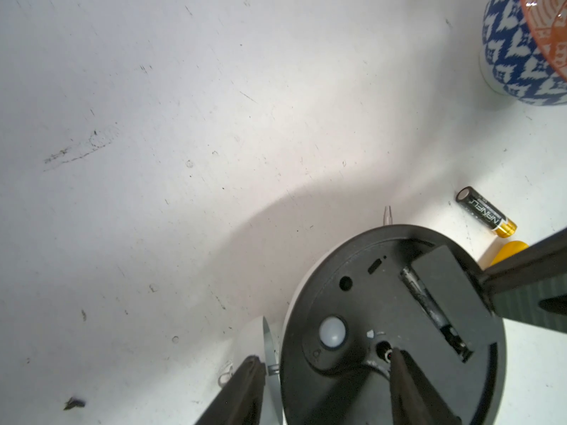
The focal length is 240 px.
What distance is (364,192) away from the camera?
0.539 ft

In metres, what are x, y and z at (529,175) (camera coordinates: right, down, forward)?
(0.202, -0.029, 0.186)

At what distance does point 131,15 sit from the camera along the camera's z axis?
0.152m

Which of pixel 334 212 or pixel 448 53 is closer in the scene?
pixel 334 212

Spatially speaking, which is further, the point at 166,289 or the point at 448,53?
the point at 448,53

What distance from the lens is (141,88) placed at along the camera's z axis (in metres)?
0.148

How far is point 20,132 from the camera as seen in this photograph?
0.445 ft

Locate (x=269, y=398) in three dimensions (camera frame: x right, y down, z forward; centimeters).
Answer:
(-0.6, 7.1, 9.5)

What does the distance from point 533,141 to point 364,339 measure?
0.219m

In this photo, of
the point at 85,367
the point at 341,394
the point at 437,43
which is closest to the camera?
the point at 341,394

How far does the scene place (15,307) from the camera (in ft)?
0.414

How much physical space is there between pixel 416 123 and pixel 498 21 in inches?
2.72

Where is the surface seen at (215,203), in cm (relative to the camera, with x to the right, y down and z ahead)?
(-4.1, -0.5, 14.7)

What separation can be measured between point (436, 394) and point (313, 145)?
13.5 centimetres

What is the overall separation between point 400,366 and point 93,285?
15.4cm

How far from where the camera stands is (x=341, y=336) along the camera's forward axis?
106 millimetres

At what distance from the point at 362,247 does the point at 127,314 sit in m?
0.131

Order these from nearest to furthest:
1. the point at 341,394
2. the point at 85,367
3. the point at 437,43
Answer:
1. the point at 341,394
2. the point at 85,367
3. the point at 437,43

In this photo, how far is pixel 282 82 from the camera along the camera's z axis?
0.163m

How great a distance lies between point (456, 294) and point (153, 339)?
0.156 metres

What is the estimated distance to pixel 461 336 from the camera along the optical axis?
0.335 ft

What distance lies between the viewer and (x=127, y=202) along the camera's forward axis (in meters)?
0.140

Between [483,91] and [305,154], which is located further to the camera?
[483,91]
